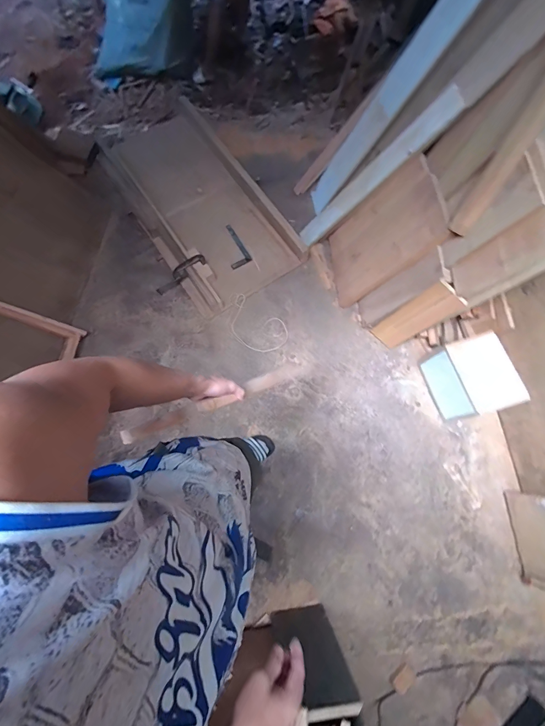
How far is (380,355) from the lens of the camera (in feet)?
5.468

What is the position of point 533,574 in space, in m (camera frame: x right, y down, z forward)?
(1.022, 0.829, 1.322)

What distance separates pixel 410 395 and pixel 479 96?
47.18 inches

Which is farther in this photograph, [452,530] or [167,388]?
[452,530]

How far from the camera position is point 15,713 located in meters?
0.134

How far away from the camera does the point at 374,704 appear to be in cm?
125.4

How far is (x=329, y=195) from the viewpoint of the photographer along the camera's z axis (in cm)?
188.5

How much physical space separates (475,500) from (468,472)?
4.55 inches

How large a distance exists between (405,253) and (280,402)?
2.847 ft

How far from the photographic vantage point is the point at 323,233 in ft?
5.852

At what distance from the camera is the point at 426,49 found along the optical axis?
4.145 ft

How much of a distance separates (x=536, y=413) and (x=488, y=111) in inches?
47.03

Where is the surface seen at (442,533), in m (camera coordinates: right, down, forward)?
(0.735, 0.734, 1.446)

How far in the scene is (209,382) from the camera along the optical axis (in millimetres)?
621

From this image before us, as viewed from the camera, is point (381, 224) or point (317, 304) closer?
point (381, 224)

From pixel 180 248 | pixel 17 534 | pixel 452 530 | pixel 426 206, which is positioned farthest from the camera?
pixel 180 248

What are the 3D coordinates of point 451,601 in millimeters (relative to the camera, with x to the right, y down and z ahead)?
(735, 982, 1385)

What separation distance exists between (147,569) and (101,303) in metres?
1.786

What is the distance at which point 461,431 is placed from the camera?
61.42 inches

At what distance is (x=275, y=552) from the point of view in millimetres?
1403

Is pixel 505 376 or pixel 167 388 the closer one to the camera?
pixel 167 388

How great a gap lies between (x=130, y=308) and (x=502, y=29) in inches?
72.87

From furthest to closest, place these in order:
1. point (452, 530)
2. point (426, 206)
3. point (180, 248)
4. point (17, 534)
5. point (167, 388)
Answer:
1. point (180, 248)
2. point (452, 530)
3. point (426, 206)
4. point (167, 388)
5. point (17, 534)
